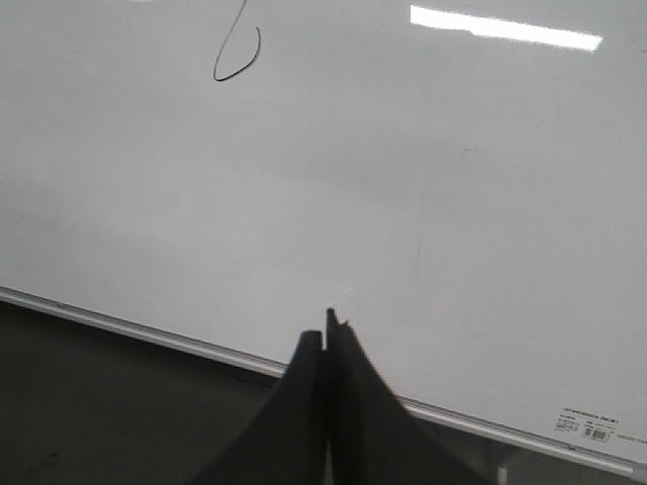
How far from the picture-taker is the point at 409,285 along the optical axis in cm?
44.4

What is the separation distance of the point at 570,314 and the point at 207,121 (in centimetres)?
35.0

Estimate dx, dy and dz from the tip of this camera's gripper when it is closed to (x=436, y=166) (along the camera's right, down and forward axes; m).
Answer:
(0.090, -0.084, 0.285)

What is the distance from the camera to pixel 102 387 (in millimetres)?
1197

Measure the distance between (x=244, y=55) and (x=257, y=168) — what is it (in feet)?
0.306

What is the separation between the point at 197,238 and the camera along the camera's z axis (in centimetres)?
47.5

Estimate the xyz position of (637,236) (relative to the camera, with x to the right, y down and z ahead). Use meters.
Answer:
(0.245, 0.005, 0.389)

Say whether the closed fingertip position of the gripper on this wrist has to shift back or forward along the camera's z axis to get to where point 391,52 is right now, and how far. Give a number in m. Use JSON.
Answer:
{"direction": "forward", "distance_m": 0.262}

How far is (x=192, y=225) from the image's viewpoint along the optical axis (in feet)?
1.544

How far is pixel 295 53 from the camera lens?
39.5 centimetres

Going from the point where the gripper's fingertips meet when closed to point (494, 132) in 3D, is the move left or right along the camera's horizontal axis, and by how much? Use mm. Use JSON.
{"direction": "right", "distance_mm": 130}

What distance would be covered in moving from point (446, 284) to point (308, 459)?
0.386 m

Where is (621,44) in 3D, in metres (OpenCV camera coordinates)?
(0.206, -0.127, 0.344)

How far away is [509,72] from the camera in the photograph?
0.365m

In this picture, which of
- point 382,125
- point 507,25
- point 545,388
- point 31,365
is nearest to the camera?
point 507,25

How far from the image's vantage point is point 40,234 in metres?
0.512

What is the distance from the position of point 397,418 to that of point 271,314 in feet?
1.371

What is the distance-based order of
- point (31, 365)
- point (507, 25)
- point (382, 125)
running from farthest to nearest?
point (31, 365) > point (382, 125) > point (507, 25)

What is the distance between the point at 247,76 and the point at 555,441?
1.438ft

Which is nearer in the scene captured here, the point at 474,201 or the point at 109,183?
the point at 474,201

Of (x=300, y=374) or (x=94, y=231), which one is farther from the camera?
(x=94, y=231)

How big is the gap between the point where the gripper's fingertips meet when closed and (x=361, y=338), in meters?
0.367

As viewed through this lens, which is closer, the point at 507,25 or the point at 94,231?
the point at 507,25

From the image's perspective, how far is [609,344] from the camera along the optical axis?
42.6cm

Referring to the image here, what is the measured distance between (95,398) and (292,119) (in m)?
1.043

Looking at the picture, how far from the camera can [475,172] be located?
15.61 inches

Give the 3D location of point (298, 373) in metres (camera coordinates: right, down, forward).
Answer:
(-0.004, 0.026, 0.091)
